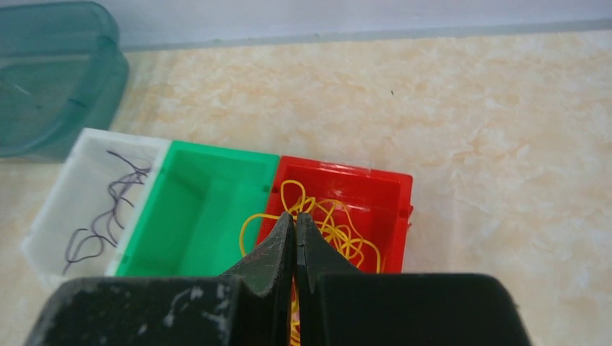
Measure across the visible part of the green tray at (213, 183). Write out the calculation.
Physical size ~ 10.3 cm
Edge pixels: (150, 195), (239, 233)
Apparent size = sqrt((239 - 150)**2 + (233 - 195)**2) = 97 px
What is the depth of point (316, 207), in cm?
33.1
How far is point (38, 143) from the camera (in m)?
0.355
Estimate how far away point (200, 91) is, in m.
0.450
